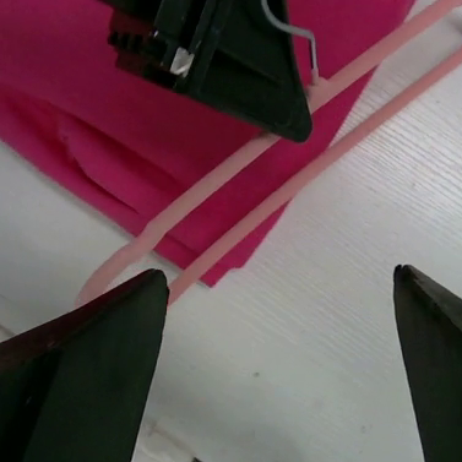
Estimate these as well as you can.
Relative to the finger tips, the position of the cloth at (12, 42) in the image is higher.
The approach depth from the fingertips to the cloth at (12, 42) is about 21.7cm.
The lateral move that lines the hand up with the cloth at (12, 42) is 18.5cm to the left.
